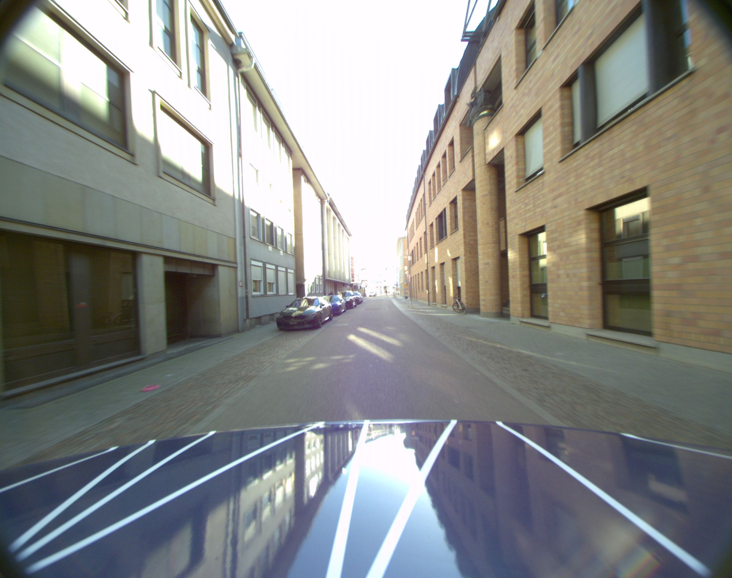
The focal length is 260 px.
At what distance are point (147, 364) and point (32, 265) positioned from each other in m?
2.92

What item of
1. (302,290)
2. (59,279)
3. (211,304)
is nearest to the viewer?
(59,279)

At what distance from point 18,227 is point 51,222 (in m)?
0.48

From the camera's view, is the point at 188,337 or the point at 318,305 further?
the point at 318,305

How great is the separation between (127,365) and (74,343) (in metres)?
1.19

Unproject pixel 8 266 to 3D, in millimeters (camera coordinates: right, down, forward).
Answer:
(-6126, -432, 4381)

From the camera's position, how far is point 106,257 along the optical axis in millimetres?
5664

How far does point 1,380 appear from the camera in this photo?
4.04 meters

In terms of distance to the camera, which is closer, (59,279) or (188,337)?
(59,279)

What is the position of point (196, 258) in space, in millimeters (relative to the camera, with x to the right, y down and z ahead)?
(-5494, -1088, 8252)

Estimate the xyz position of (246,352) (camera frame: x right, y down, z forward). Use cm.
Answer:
(-370, 185, 789)

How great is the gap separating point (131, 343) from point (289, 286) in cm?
1052

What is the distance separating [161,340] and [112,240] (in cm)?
270

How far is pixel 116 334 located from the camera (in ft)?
20.2

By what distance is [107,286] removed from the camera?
19.6 feet

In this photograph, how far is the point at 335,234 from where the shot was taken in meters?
34.8

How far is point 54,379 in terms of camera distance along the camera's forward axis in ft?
15.3

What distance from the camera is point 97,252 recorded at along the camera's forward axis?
5.31m

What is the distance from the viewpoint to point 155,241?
6.74m

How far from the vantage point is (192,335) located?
9.31m

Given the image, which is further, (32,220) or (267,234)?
(267,234)

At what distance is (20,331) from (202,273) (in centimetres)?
437

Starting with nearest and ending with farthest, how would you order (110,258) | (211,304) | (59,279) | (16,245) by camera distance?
(16,245) → (59,279) → (110,258) → (211,304)
